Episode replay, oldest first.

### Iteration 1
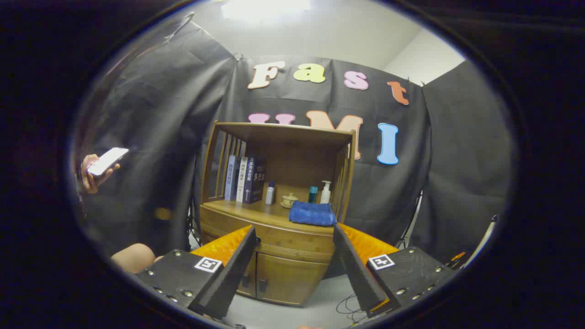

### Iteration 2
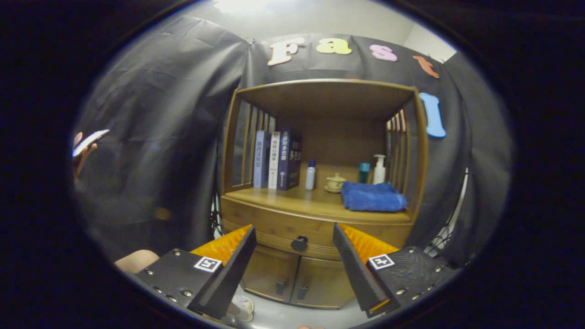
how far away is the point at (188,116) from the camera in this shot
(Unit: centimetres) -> 55.2 centimetres
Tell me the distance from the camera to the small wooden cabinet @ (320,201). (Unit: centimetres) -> 45.3 centimetres
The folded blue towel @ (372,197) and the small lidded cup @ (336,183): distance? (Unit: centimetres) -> 21.8 centimetres
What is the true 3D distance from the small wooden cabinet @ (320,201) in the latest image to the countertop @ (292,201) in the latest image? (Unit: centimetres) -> 8.6 centimetres
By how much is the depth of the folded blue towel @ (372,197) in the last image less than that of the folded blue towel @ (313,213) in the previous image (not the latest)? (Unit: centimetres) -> 18.1 centimetres
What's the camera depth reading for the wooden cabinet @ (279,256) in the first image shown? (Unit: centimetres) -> 46.6 centimetres
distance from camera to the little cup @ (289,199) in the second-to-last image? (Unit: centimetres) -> 72.5 centimetres
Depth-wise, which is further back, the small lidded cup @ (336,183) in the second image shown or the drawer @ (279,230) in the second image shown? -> the small lidded cup
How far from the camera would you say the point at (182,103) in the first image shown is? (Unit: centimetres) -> 60.3 centimetres
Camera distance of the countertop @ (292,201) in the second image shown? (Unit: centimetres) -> 44.0 centimetres
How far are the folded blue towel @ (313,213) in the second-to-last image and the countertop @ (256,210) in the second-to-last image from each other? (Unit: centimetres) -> 25.4 centimetres
